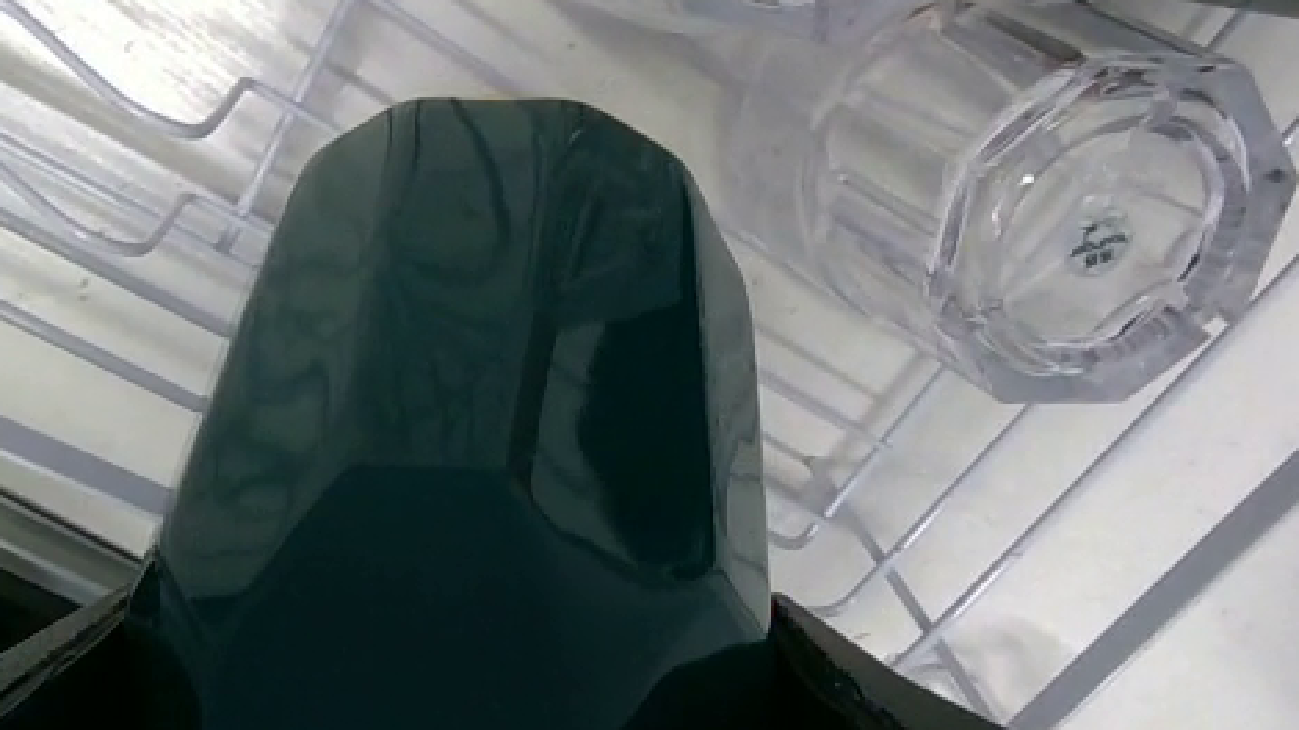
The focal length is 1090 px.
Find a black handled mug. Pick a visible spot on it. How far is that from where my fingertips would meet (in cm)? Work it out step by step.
Where the fingertips would meet: pixel (458, 608), depth: about 14.9 cm
Black handled mug: pixel (454, 598), depth: about 10.0 cm
Forward = object depth - fingertip depth = 10.0 - 14.9 = -4.9 cm
Right of the fingertips: about 0.2 cm
Down from the fingertips: about -0.7 cm
Straight-line distance = sqrt(forward^2 + right^2 + down^2) = sqrt((-4.9)^2 + 0.2^2 + (-0.7)^2) = 5.0 cm
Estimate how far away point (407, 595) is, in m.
0.100
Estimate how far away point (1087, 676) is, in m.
0.248
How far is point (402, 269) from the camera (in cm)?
12.8
